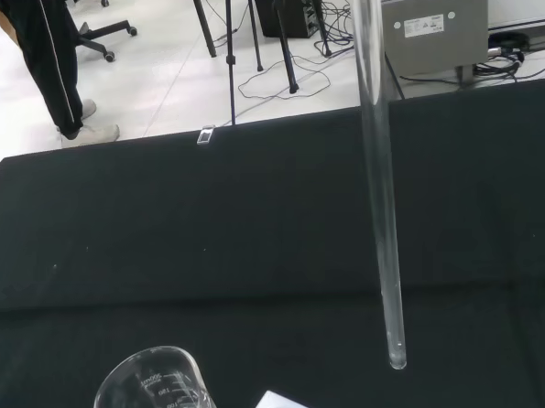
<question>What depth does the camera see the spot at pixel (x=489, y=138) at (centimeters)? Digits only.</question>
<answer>64.2</answer>
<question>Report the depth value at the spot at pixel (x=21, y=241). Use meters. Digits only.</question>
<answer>0.696</answer>
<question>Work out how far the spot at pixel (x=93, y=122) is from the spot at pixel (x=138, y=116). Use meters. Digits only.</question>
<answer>0.242</answer>
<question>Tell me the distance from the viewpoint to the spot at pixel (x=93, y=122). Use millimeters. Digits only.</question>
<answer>2765</answer>
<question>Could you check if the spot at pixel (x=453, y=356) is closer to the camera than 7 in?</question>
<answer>no</answer>
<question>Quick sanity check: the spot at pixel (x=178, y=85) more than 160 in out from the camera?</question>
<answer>no</answer>
